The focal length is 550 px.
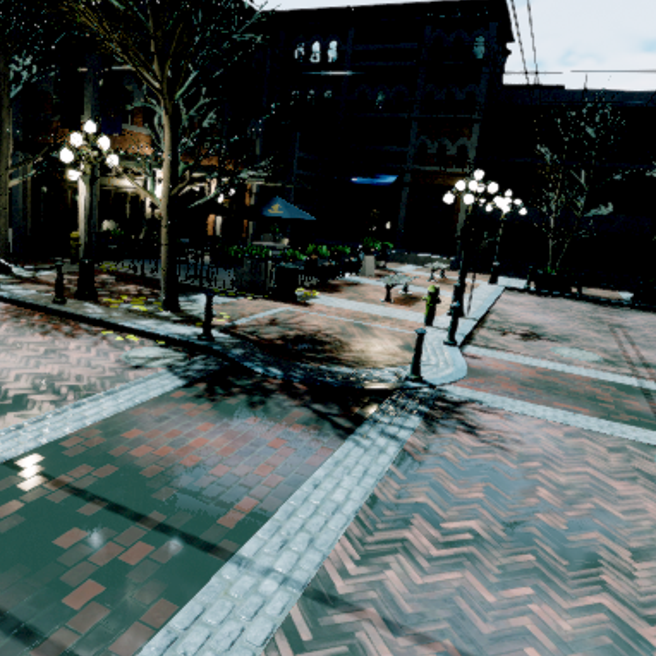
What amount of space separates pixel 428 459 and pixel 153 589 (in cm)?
351

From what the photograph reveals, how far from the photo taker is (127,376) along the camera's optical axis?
25.0 feet

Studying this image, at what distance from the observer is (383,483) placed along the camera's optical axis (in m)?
5.66

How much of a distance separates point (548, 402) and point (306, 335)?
14.3 feet

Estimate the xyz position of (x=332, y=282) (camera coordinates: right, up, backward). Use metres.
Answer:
(0.08, 1.53, -18.32)

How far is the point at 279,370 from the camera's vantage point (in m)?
8.68

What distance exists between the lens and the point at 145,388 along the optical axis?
7253mm

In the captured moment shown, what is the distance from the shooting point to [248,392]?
764 cm

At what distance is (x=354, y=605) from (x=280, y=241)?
19154 millimetres

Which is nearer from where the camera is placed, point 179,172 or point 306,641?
point 306,641

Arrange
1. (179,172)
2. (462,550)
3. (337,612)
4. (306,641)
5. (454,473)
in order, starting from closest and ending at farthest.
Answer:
1. (306,641)
2. (337,612)
3. (462,550)
4. (454,473)
5. (179,172)

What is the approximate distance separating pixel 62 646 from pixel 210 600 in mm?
939

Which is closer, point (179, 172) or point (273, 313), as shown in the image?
point (179, 172)

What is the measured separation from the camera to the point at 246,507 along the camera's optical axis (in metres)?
4.86

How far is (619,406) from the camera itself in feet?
30.1

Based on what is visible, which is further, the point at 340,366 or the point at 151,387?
the point at 340,366

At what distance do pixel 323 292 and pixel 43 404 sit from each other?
34.2 ft

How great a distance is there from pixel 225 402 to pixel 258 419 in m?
0.65

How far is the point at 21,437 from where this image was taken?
5498mm

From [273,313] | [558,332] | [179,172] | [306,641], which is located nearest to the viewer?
[306,641]

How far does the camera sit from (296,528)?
15.3 ft

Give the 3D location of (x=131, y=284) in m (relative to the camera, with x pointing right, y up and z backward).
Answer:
(-5.17, 1.15, -13.93)

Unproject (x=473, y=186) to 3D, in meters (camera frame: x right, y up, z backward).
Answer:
(3.43, 3.42, -13.47)
